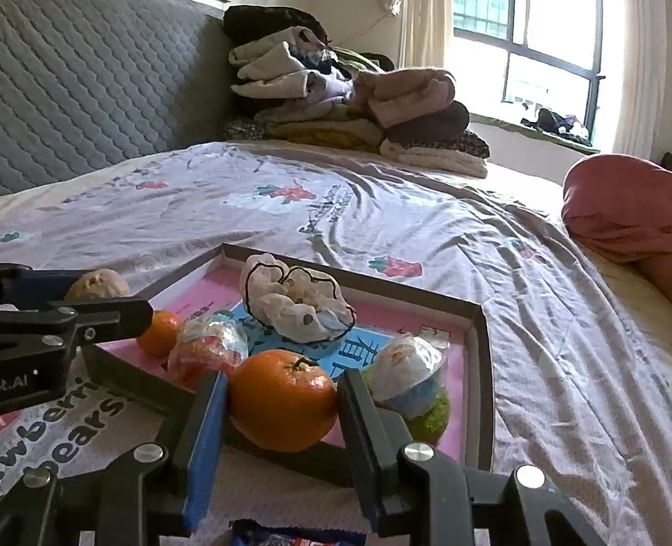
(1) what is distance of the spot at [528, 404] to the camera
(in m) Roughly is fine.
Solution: roughly 0.29 meters
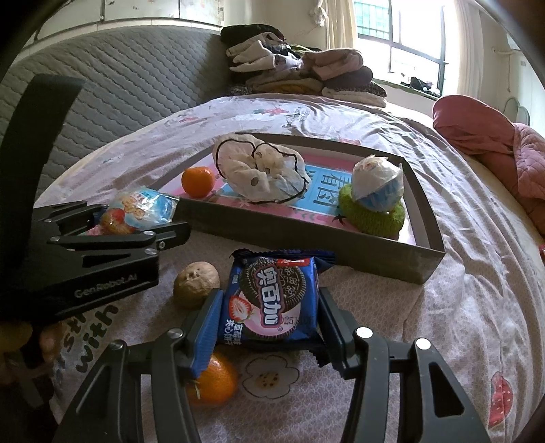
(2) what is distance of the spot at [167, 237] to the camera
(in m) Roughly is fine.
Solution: roughly 0.13 meters
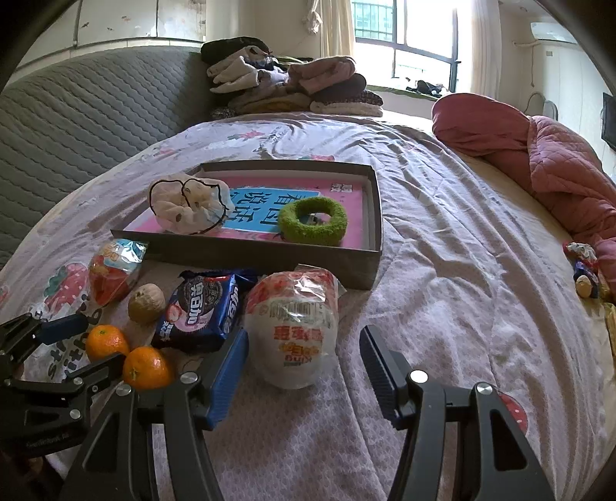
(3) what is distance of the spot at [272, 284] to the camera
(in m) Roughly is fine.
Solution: roughly 0.13 meters
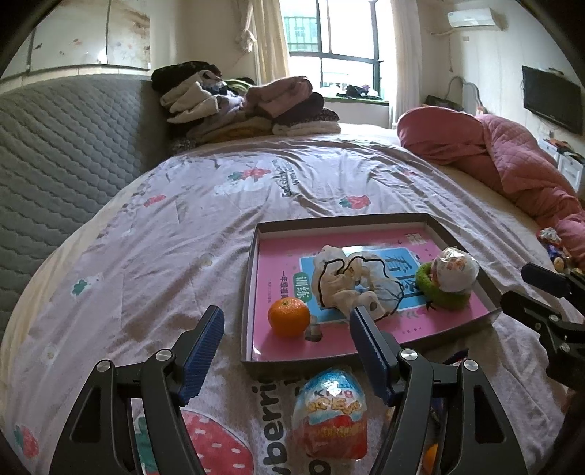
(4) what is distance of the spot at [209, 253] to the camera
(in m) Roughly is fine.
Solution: roughly 0.33 meters
